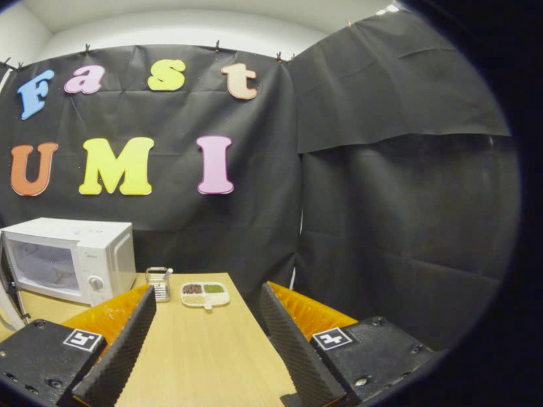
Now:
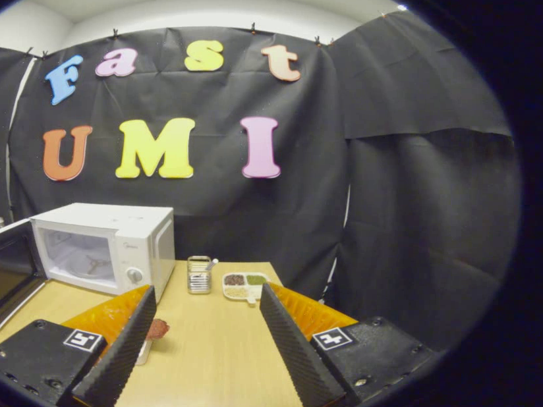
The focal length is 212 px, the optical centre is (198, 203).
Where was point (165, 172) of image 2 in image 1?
[125, 189]
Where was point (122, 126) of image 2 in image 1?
[86, 144]
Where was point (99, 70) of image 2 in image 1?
[67, 87]
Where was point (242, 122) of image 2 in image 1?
[198, 141]
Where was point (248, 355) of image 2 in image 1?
[206, 356]
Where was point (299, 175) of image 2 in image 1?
[253, 190]
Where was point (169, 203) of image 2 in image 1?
[129, 218]
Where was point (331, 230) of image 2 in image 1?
[287, 240]
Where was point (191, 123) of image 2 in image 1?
[150, 142]
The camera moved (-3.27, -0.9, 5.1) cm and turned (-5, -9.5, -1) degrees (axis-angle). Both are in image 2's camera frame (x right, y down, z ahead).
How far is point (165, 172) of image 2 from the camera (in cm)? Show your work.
In image 1: (125, 189)
Lens distortion: too large to triangulate
Estimated depth ≈ 90.4 cm
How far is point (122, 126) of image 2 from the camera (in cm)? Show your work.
In image 1: (86, 144)
Lens distortion: too large to triangulate
Estimated depth ≈ 86.7 cm
